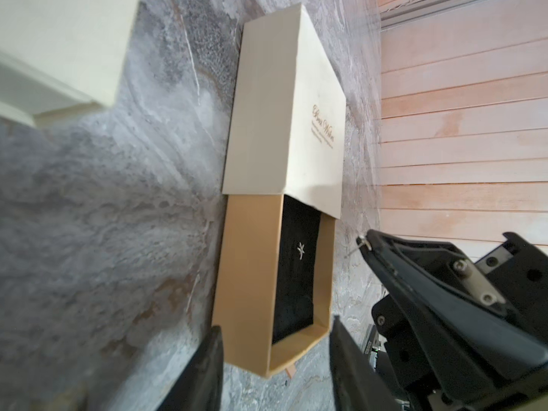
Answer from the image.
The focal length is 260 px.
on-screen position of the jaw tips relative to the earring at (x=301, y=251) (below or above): Below.
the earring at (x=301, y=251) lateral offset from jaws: 1.5 cm right.
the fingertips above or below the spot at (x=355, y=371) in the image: Above.
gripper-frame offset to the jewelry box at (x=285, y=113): 0.4 cm right, 6.4 cm up, 5.5 cm forward.
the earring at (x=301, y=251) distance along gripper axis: 6.3 cm.
